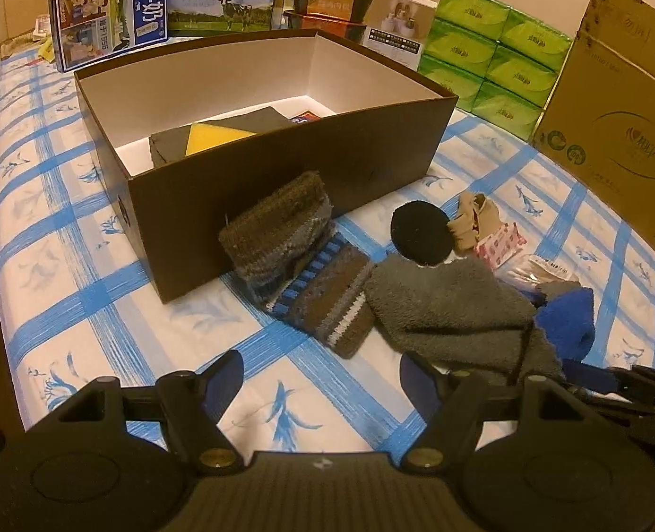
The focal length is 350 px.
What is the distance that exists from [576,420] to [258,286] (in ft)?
0.711

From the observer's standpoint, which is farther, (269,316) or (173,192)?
(269,316)

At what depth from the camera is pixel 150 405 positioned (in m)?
0.083

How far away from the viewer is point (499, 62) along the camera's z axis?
531 millimetres

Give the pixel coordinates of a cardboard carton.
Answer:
(626, 122)

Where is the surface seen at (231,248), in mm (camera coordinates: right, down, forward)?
(-64, -12, 229)

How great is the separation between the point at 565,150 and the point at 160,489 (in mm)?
748

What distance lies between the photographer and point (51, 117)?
0.398m

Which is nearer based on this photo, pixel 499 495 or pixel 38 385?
pixel 499 495

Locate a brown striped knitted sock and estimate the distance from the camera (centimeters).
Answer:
(319,292), 26.3 centimeters

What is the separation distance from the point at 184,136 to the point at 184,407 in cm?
37.0

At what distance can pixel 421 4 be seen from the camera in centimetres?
54.1

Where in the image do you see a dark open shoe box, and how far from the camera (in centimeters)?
(286, 160), 23.6 centimeters

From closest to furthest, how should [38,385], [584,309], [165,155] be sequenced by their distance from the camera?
[38,385] → [584,309] → [165,155]

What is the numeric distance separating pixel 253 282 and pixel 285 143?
9.8 cm

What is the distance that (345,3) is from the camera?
62.5 centimetres

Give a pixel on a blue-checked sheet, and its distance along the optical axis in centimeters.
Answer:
[73, 297], 23.5 centimeters

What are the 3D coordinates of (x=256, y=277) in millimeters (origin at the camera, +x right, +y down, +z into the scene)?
(-49, 8, 242)

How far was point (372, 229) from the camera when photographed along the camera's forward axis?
0.344 m

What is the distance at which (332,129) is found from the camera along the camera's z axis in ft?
0.806

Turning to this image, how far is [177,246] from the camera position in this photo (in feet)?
0.723
